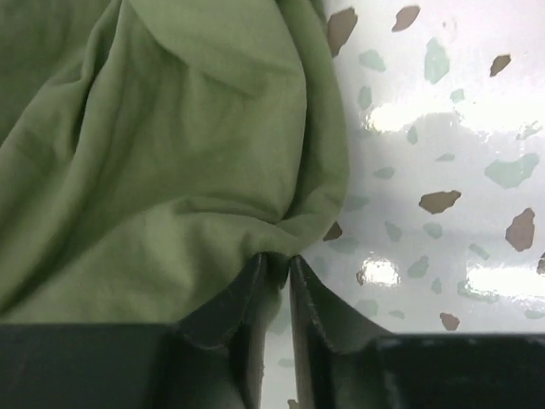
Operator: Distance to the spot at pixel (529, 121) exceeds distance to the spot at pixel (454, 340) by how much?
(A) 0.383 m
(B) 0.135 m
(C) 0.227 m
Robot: B
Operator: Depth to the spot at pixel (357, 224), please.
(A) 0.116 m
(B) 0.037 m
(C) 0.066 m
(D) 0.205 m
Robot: D
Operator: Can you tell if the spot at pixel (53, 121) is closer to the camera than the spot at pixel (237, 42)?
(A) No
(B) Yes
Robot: A
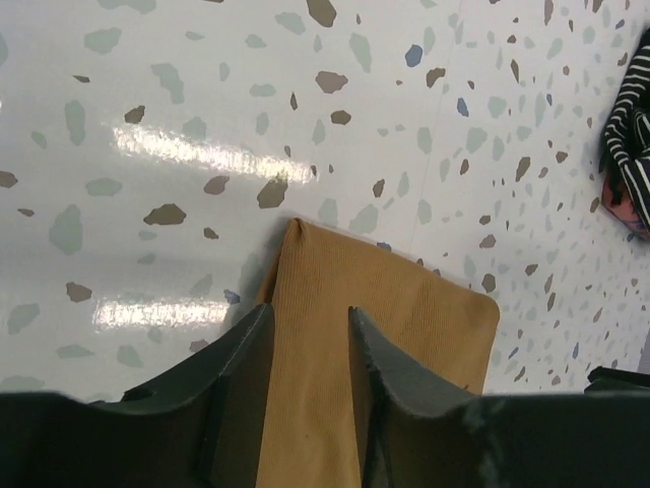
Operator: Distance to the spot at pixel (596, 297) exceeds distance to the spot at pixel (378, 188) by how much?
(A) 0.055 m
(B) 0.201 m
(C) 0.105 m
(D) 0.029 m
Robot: B
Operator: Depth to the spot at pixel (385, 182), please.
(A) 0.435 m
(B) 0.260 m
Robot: B
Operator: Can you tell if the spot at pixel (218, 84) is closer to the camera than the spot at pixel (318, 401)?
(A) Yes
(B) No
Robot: A
